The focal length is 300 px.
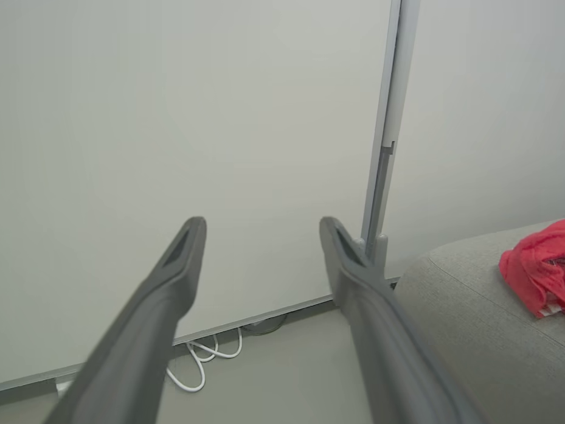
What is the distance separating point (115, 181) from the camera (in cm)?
52.0

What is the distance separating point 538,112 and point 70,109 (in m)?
1.256

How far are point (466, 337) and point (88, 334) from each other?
0.694 m

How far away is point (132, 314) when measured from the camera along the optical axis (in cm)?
6.8

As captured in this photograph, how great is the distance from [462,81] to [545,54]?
13.41 inches

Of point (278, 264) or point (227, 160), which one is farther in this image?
point (278, 264)

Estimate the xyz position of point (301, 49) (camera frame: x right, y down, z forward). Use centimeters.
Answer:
(3.8, -31.9, 57.4)

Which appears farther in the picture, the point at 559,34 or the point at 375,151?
the point at 559,34

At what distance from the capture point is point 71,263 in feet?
1.761

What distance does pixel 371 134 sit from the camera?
0.717 metres

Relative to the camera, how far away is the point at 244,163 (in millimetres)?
611

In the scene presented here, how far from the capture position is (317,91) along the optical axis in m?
0.619

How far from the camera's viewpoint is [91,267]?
0.555m

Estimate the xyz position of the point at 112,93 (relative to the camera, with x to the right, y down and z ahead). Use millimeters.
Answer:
(-279, -196, 472)

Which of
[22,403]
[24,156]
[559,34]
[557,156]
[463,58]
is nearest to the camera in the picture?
[24,156]

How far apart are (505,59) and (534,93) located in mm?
192

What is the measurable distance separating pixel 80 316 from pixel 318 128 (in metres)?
0.628

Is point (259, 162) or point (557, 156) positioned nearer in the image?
point (259, 162)

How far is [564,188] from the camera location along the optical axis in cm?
116.4

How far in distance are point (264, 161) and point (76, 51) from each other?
1.208 feet

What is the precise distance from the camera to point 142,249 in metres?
0.584

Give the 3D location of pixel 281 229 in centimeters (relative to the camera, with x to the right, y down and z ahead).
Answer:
(-0.2, 4.0, 70.5)

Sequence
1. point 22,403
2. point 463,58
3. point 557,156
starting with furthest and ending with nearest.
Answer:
point 557,156, point 463,58, point 22,403
